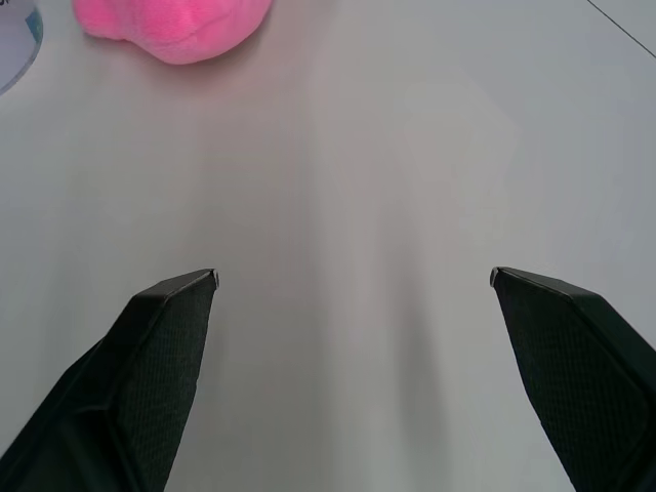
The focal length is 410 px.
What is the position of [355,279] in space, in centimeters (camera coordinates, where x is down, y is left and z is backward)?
(1.4, -1.4, -16.8)

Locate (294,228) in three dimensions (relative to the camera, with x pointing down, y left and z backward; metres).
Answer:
(-0.008, 0.012, -0.177)

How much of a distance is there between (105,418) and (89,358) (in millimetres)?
11

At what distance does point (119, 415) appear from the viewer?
57 millimetres

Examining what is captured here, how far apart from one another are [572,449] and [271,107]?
0.595 feet

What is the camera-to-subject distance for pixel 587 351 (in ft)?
0.22

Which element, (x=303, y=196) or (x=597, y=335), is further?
(x=303, y=196)

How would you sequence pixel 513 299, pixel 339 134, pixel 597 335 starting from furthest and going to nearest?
pixel 339 134, pixel 513 299, pixel 597 335

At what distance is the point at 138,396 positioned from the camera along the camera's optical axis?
0.06 meters

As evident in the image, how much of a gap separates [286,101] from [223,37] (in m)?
0.04

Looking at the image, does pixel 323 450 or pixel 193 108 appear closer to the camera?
pixel 323 450

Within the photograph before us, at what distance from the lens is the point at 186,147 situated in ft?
0.63

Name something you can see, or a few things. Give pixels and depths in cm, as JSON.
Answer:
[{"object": "pink plush toy", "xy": [169, 26], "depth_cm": 16.9}]

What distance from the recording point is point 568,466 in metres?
0.07

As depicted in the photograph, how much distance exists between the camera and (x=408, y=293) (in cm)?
16.5

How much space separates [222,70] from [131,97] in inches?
1.89

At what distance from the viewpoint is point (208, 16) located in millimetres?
169

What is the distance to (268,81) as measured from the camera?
20.6 cm
